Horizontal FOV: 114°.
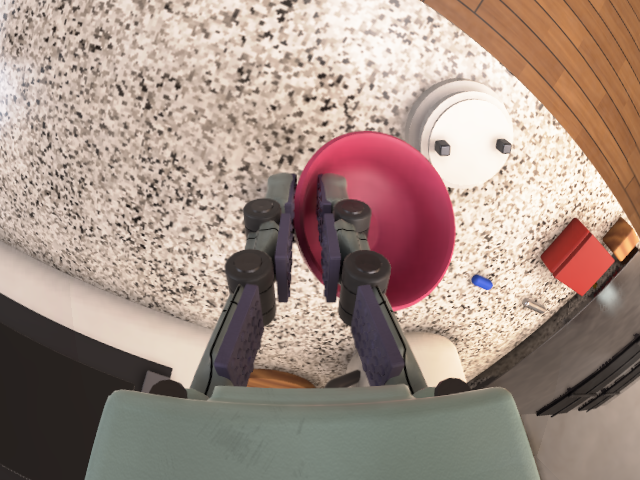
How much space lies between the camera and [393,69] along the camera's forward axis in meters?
0.23

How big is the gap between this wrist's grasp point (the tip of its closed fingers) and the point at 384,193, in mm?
59

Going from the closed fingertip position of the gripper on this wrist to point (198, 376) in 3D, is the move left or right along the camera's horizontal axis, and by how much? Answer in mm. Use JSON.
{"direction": "left", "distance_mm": 25}

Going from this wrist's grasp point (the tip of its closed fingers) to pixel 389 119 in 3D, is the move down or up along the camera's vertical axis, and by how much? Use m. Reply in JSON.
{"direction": "up", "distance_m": 0.094}

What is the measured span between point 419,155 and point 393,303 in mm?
76

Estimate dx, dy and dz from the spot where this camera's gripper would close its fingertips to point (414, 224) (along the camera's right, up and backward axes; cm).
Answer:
(5.9, -0.3, -3.6)

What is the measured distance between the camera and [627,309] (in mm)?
443

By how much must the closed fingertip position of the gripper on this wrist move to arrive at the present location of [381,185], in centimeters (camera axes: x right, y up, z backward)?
(4.0, 1.9, -3.7)

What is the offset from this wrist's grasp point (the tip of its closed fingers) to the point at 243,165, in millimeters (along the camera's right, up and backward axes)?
(-65, 57, -144)

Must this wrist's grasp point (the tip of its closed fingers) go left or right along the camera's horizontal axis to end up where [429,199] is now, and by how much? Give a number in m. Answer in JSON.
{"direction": "right", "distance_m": 0.065}

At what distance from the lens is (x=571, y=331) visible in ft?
1.49

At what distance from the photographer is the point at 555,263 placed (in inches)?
13.47

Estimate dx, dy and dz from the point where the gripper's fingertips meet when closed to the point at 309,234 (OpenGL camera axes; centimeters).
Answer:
(0.1, -0.9, -1.9)

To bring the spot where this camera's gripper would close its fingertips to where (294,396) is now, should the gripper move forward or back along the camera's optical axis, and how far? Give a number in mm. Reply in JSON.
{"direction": "back", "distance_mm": 86}

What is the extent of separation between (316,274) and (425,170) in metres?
0.08

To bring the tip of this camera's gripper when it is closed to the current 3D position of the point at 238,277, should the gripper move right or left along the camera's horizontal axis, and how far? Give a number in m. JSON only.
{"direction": "left", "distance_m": 0.018}

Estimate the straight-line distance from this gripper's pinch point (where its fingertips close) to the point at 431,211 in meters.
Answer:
0.07

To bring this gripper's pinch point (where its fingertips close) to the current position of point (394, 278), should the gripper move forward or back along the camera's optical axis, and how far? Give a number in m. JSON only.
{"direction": "forward", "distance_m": 0.027}

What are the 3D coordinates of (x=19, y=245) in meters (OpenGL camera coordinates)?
(-0.441, -0.008, -0.324)

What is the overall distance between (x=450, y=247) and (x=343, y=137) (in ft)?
0.25
